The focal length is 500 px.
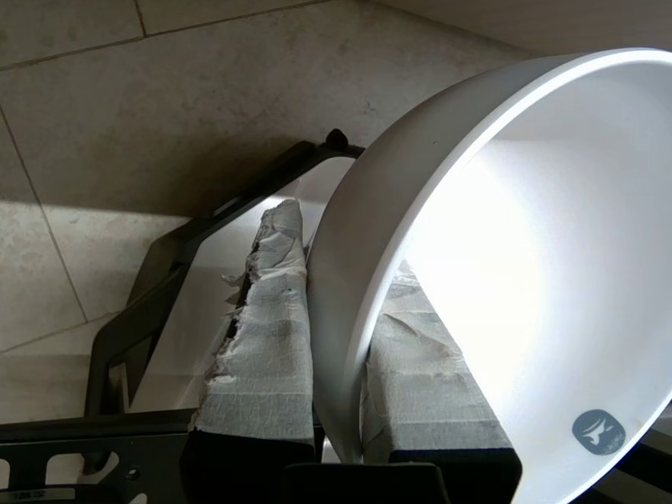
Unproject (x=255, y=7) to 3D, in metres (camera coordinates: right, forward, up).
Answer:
(-0.103, 0.621, 0.312)

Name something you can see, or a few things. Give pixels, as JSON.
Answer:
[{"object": "dish", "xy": [556, 274]}]

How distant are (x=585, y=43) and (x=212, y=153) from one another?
50.5 cm

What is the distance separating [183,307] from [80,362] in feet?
0.97

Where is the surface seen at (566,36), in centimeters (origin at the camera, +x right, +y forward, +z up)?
(28.9, 65.9, 27.4)

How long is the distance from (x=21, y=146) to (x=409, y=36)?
542 mm

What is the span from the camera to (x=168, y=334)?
450 mm

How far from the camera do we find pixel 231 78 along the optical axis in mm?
633

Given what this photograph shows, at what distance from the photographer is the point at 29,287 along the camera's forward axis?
0.59 metres

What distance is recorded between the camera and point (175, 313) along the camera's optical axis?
1.476ft

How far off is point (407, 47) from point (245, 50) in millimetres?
246

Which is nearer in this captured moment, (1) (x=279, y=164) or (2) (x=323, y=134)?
(1) (x=279, y=164)

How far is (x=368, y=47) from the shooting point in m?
0.70

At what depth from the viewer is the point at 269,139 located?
2.233 feet

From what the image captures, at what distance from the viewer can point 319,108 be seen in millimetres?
699

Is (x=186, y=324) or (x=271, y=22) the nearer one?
(x=186, y=324)

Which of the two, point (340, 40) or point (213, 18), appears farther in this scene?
point (340, 40)

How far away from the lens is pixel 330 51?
682 mm
